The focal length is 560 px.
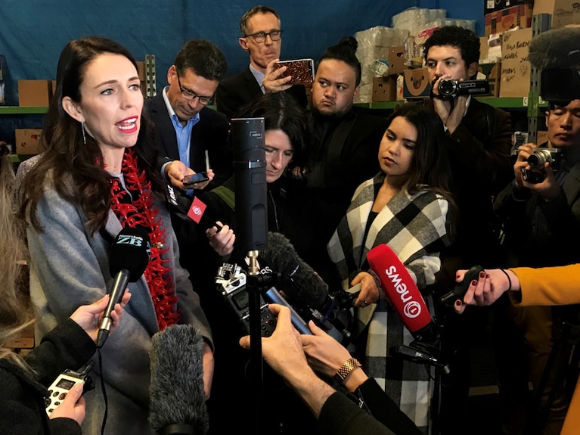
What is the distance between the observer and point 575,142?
1.74 meters

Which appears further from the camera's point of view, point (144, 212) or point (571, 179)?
point (571, 179)

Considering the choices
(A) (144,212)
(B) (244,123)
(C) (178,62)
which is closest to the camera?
(B) (244,123)

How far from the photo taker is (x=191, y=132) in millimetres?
2416

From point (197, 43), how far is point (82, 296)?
1504 millimetres

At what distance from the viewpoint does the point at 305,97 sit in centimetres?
264

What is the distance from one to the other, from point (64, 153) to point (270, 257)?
0.49 meters

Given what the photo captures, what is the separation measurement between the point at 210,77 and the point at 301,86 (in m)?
0.47

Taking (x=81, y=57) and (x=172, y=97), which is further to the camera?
(x=172, y=97)

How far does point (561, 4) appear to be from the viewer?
2.30m

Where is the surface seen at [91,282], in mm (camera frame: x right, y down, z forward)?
(-400, 131, 1135)

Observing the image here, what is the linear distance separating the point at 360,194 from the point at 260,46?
50.0 inches

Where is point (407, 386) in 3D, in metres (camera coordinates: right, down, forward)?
(0.35, 0.51, 1.68)

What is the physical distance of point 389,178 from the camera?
1.88 meters

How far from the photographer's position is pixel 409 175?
6.02 feet

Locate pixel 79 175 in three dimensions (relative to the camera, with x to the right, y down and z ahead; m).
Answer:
(-0.44, -0.09, 1.18)

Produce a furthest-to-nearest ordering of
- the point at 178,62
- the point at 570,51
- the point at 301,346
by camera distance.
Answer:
the point at 178,62 > the point at 570,51 > the point at 301,346

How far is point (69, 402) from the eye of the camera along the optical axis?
0.96 m

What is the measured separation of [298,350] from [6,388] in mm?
471

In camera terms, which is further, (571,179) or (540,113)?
(540,113)

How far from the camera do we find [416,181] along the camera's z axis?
5.87ft

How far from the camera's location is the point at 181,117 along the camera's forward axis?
2354 millimetres

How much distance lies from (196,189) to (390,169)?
2.10 ft
